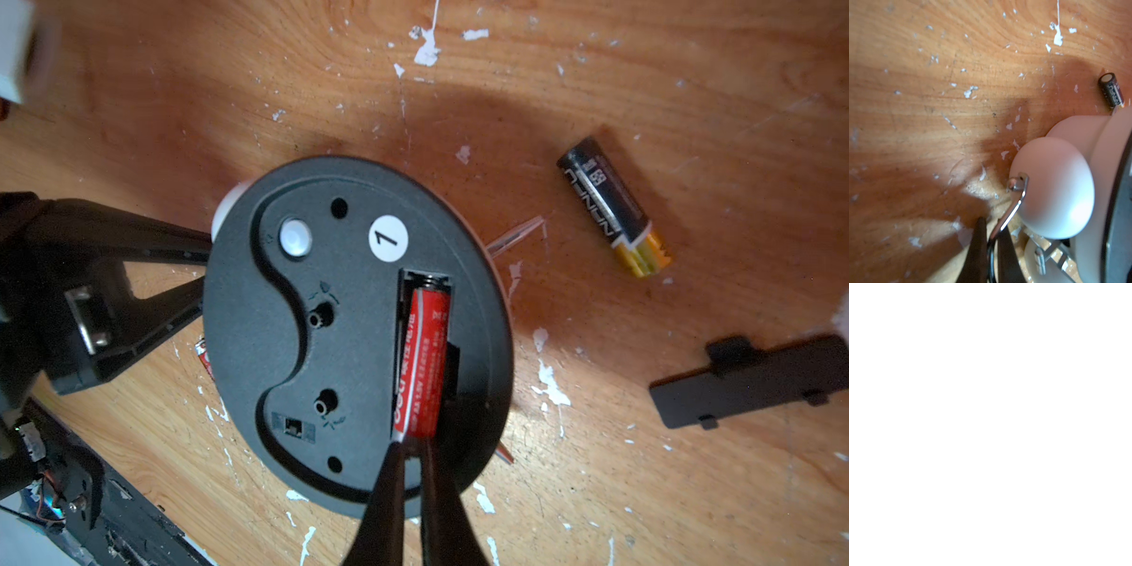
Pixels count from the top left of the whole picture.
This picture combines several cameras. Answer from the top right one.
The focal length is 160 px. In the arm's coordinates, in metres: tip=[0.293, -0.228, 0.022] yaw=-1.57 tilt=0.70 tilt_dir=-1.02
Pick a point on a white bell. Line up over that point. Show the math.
White bell: at (1054, 188)
Spot straight below the gripper: (990, 221)
Gap right in the picture: about 0.011 m
Gap up in the picture: about 0.030 m
Picture right, in the arm's axes = (cos(yaw), sin(yaw)) = (cos(-1.57), sin(-1.57)) = (0.001, -1.000)
Picture up, in the arm's axes = (-sin(yaw), cos(yaw)) = (1.000, 0.001)
Move = gap right * picture right + gap up * picture up = 0.011 * (0.001, -1.000) + 0.030 * (1.000, 0.001) = (0.030, -0.011) m
Target = tip + move = (0.293, -0.228) + (0.030, -0.011) = (0.323, -0.239) m
Distance to move = sqrt(0.030^2 + (-0.011)^2) = 0.032 m
Lined up to begin with (within 0.02 m)? 0.032 >= 0.02, so no
